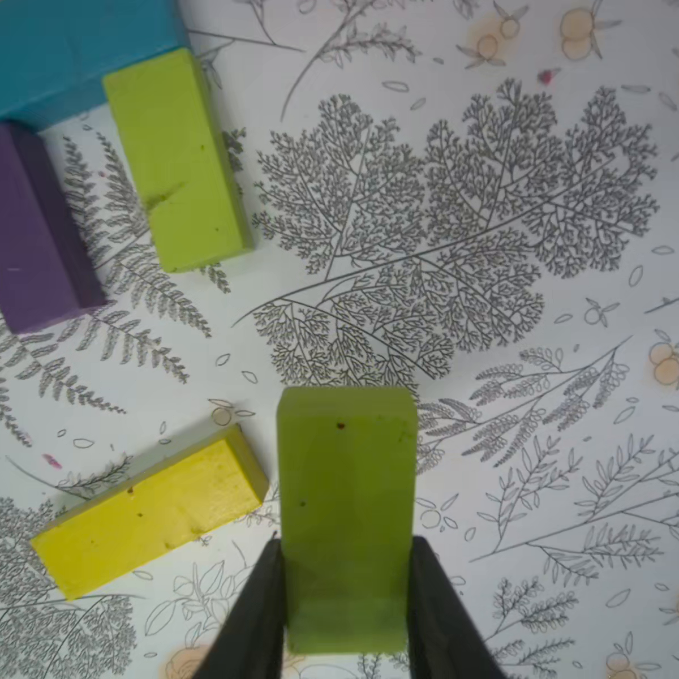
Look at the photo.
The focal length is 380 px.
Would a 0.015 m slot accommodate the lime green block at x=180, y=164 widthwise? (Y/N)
N
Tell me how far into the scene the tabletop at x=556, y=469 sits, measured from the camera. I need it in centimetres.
15.4 cm
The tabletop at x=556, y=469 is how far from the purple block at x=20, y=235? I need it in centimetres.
21.5 cm
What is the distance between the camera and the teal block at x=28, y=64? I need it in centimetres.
12.2 cm
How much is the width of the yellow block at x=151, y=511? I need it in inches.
1.2 in
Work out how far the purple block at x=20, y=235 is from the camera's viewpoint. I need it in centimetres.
13.0 cm
